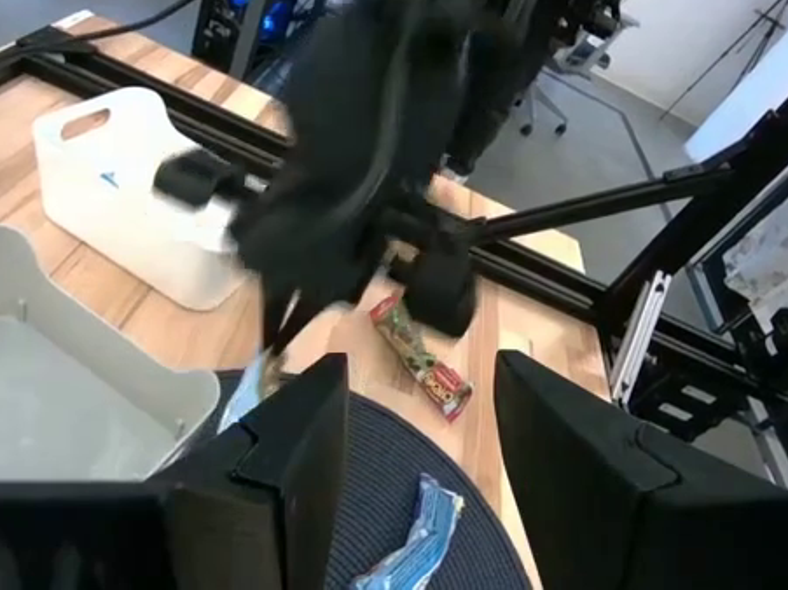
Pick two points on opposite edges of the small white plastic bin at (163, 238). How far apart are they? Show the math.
Real size ≈ 20.6 cm
Edges: (64, 108), (221, 302)
Size in the image = √((221 - 64)² + (302 - 108)²) = 250 px
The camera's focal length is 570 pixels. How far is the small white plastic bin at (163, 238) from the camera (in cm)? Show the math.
Depth = focal length · real size / size in the image = 570 · 20.6 / 250 = 47.0 cm
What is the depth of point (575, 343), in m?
0.669
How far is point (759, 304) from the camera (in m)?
2.320
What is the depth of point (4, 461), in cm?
33.4
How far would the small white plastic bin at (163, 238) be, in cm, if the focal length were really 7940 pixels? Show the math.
Depth = focal length · real size / size in the image = 7940 · 20.6 / 250 = 654.3 cm
